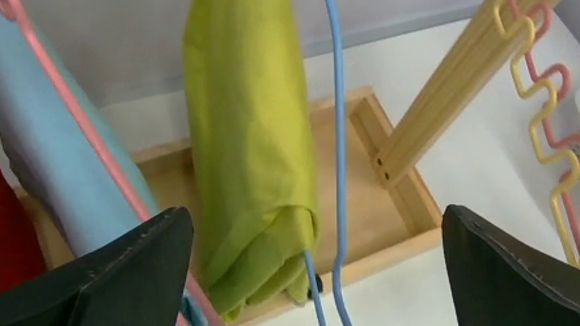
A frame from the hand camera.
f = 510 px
Given the gripper's current pointing direction, how far ahead of the fingertips is the yellow-green trousers at column 250, row 114? Use centimeters. A rough figure will do. Answer in a sentence. Measured along the approach axis, the fingertips are short of the yellow-green trousers at column 250, row 114 by 15 centimeters.
How far must the arm move sideways so the gripper is aligned with the yellow-green trousers at column 250, row 114? Use centimeters. A rough figure will do. Answer in a sentence. With respect to the gripper tips, the lateral displacement of the yellow-green trousers at column 250, row 114 is 4 centimeters left.
